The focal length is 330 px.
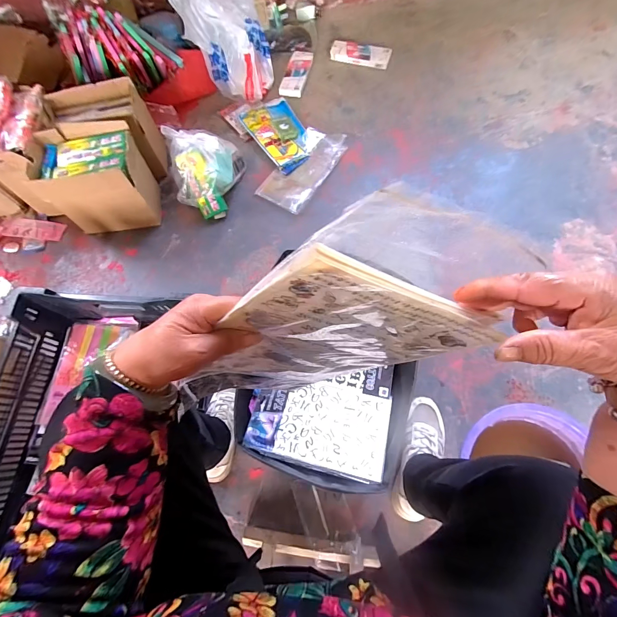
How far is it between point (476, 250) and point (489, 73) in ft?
4.714

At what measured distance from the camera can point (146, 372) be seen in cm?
26.1

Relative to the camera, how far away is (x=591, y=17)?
130.8 centimetres

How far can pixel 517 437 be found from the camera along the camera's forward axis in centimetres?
74.3

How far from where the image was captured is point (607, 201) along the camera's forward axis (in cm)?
98.0

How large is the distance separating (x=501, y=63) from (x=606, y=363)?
60.96 inches

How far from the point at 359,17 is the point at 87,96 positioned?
1.116 m

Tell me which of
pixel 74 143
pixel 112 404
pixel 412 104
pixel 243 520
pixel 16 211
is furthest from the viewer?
pixel 412 104

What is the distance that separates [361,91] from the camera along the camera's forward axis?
1173mm

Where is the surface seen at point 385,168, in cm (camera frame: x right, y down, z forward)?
(23.7, -43.2, 102.0)

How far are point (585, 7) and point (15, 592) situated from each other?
2.204m

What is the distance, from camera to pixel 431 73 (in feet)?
4.079

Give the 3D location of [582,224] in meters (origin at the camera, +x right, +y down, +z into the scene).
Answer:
(0.790, -0.242, 0.954)

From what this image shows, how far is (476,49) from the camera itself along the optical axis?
4.232ft

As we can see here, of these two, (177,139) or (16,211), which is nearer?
(177,139)

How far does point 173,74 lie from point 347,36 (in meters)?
0.722

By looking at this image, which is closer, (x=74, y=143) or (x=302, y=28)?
(x=74, y=143)

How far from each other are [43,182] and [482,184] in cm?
123.0

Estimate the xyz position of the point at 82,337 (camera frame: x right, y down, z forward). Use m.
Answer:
(-0.551, 0.071, 0.808)

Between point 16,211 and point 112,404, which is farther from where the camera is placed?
point 16,211

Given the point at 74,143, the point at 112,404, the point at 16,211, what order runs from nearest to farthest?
the point at 112,404, the point at 74,143, the point at 16,211

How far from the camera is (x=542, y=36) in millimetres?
1286

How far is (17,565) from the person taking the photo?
0.791 ft
